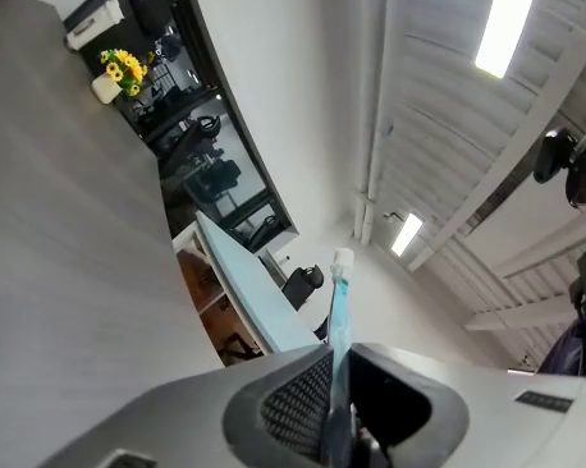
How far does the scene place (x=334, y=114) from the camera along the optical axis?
2.10 m

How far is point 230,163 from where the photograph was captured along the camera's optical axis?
2.27 meters

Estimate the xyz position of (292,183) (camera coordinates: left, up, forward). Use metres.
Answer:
(0.019, 0.685, 2.595)

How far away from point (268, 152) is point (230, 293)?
5.656 ft

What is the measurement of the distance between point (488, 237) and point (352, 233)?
2.75 metres

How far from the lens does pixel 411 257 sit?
3.28 m

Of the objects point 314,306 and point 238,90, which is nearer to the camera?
point 238,90

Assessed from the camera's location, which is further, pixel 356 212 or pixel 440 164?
pixel 356 212

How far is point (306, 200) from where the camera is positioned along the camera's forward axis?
300.2 cm

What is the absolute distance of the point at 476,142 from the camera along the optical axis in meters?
1.17

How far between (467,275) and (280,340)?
3.17 meters

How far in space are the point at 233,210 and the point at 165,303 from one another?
2.60 metres

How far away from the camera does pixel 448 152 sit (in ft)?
4.99

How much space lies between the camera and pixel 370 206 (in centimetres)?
261.7

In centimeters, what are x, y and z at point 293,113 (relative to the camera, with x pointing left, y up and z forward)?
(3.8, 126.6, 187.0)

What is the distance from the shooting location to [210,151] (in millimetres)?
2034

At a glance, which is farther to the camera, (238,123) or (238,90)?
(238,123)
